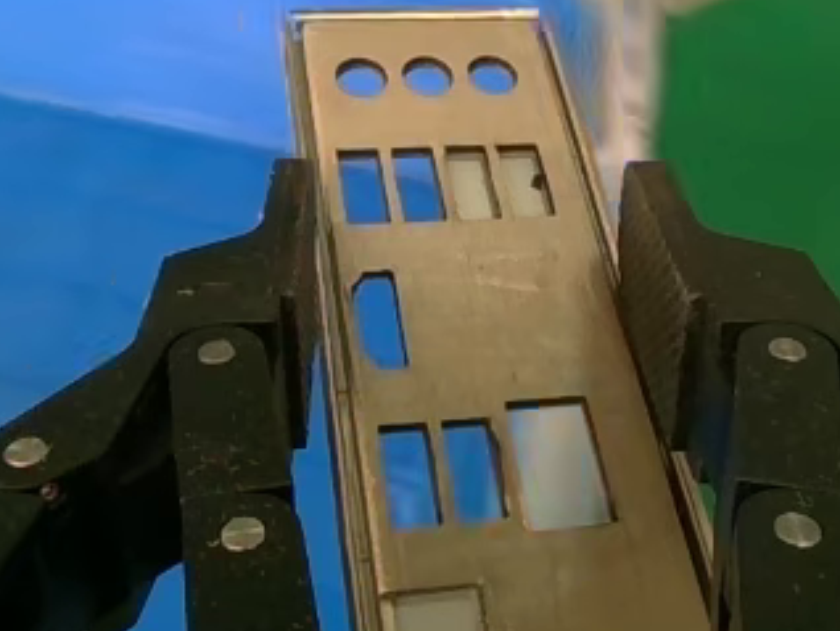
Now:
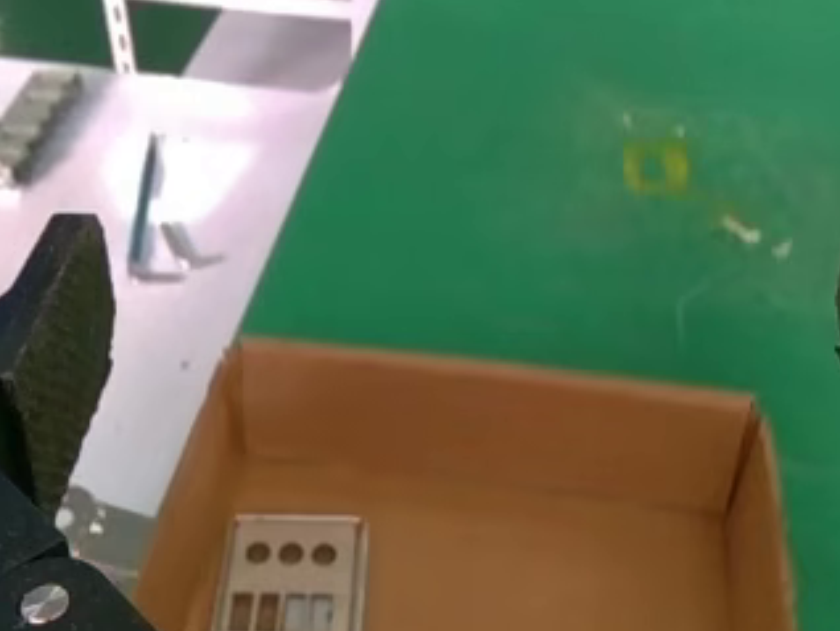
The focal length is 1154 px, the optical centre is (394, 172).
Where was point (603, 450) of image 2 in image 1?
out of view
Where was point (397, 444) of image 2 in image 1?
hidden
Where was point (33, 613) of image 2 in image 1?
on the gripper
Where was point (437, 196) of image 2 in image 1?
hidden
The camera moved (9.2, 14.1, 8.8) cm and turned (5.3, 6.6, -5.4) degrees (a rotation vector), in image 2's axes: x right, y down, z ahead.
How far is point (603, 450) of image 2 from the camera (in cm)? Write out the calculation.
Same point in image 1: out of view, so can't triangulate
Estimated depth: about 38.6 cm
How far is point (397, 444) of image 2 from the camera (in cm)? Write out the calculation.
Same point in image 1: hidden, so can't triangulate
Estimated depth: about 40.0 cm
